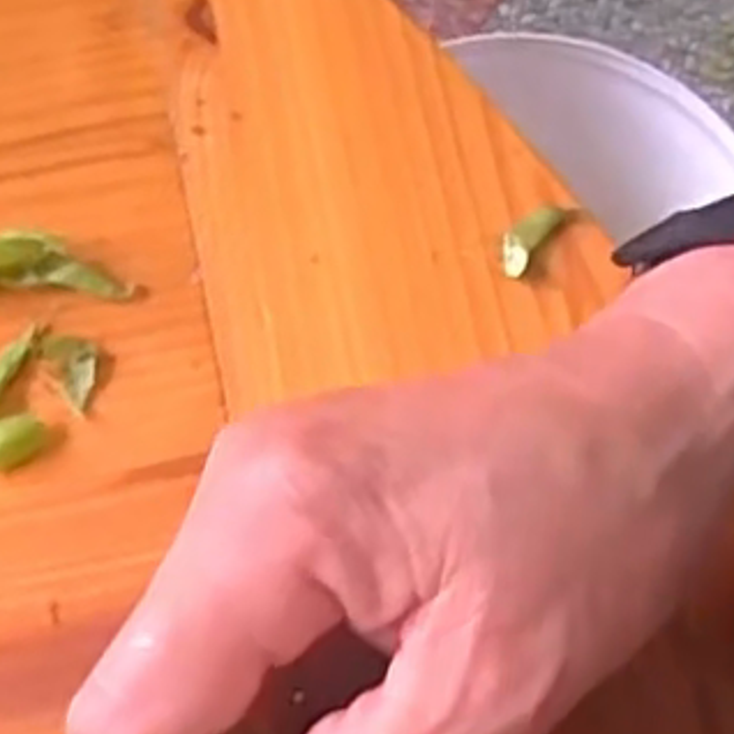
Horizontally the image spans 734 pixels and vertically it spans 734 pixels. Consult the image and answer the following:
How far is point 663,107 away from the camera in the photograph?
2.773 feet

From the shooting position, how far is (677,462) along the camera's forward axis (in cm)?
23.2

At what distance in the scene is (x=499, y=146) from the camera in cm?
35.2

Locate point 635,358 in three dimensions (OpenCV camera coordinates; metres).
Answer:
(0.048, -0.001, 0.245)

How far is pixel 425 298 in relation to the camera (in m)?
0.334

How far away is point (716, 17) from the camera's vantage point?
1.313m

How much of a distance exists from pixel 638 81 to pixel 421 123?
0.526m

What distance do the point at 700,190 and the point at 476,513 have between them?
0.674 m

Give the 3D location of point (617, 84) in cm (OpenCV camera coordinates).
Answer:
(15.7, -17.7, 84.7)

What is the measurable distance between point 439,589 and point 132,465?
0.388 ft

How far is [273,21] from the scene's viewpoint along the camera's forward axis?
36.6 centimetres

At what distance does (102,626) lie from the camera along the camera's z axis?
300 millimetres

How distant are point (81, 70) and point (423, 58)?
90 mm

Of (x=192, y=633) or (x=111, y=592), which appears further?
(x=111, y=592)

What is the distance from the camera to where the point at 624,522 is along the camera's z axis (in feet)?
0.736

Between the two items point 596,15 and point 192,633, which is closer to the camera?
point 192,633

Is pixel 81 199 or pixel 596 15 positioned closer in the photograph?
pixel 81 199

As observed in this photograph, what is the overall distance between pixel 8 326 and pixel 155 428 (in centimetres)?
4.4

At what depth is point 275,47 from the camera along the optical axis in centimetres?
36.3

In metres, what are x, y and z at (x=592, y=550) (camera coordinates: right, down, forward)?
(0.036, 0.029, 0.220)

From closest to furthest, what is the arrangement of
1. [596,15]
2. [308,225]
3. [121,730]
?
[121,730] → [308,225] → [596,15]

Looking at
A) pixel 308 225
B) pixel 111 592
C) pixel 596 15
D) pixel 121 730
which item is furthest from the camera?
pixel 596 15

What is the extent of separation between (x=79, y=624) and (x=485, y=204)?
14.0 cm
